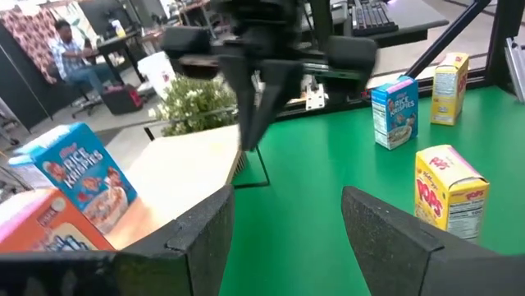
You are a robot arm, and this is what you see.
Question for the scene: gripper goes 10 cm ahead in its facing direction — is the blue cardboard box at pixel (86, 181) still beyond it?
yes

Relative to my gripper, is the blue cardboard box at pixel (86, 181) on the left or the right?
left

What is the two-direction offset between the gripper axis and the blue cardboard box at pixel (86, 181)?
left: 21.9 cm / down: 8.3 cm

